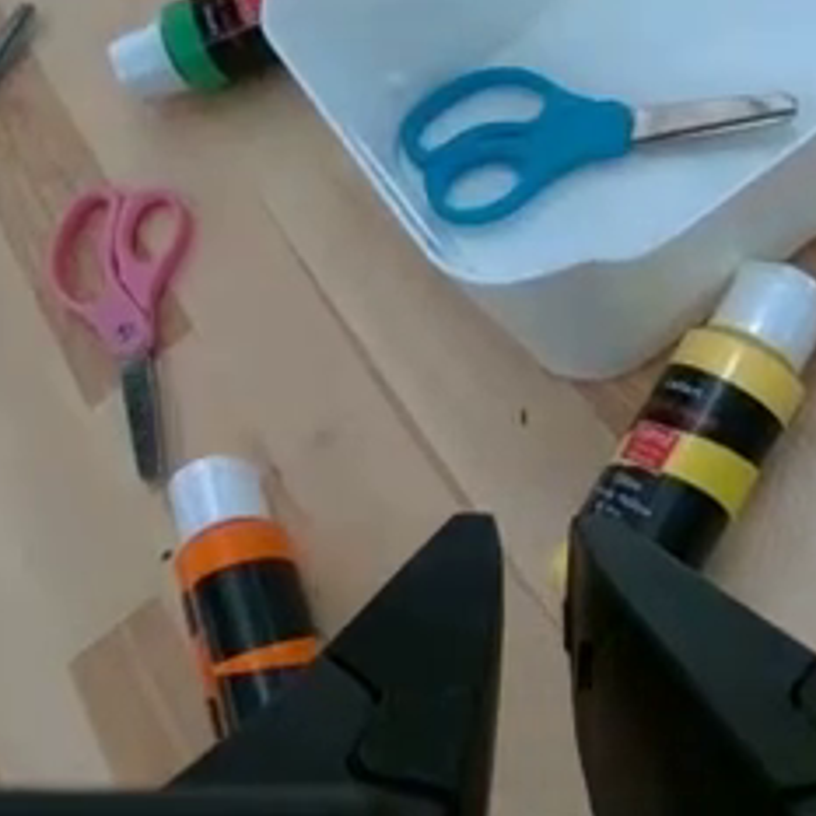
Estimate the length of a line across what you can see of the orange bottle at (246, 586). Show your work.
Physical span ≈ 3.2 cm
Edge pixels: (184, 604), (298, 572)
Span in the image = √((298 - 184)² + (604 - 572)²) = 118 px
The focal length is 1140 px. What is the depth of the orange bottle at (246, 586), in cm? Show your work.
Distance = focal length × physical span / span in the image = 1140 × 3.2 / 118 = 30.9 cm
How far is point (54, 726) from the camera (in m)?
0.347
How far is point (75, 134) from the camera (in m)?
0.451
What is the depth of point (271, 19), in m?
0.317
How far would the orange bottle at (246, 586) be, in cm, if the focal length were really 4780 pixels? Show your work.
Distance = focal length × physical span / span in the image = 4780 × 3.2 / 118 = 129.6 cm
